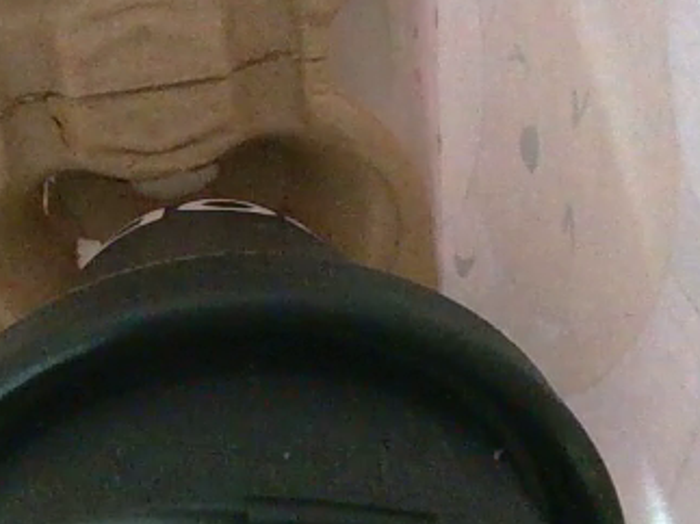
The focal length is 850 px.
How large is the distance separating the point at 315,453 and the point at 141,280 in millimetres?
26

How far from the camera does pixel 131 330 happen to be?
0.079 metres

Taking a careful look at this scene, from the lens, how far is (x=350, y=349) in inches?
3.38

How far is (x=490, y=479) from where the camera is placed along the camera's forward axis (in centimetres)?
8.1

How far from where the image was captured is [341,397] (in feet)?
0.268

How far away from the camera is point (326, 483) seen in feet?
0.231

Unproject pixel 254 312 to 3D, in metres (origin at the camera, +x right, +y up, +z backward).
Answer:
(-0.009, -0.005, -0.082)

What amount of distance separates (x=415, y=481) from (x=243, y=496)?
0.016m

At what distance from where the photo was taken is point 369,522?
6.8 centimetres

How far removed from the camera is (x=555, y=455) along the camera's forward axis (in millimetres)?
91

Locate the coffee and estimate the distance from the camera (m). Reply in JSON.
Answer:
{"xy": [241, 438], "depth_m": 0.074}

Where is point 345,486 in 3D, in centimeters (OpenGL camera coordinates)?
(0.0, -1.9, -7.1)

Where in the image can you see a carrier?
[146,27]

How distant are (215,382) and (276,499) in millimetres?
17

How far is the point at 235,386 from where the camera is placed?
80mm
